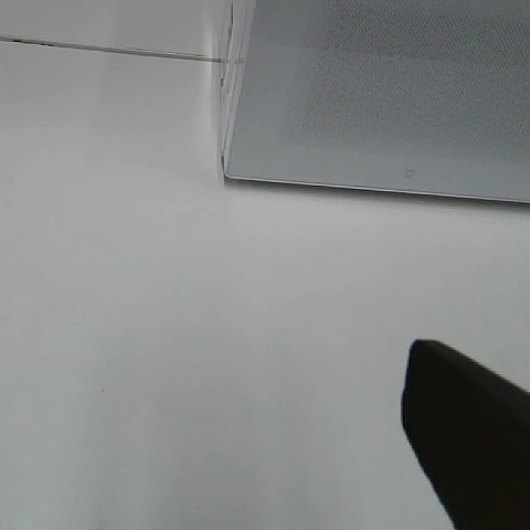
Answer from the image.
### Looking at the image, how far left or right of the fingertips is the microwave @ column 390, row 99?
Right by 164mm

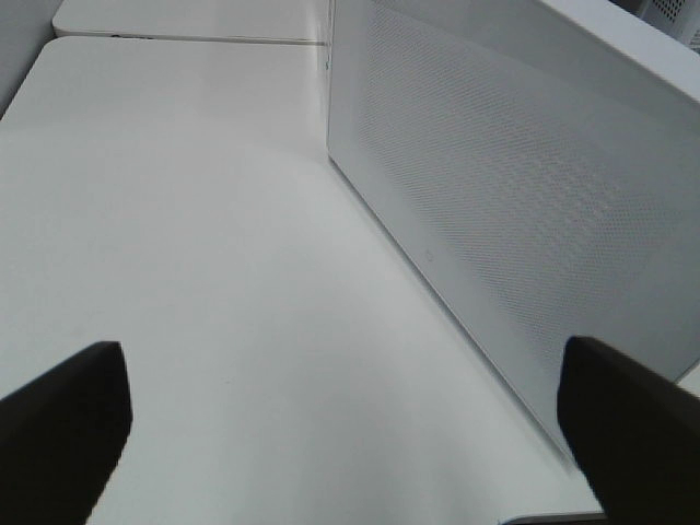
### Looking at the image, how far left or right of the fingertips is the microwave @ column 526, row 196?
Right by 104mm

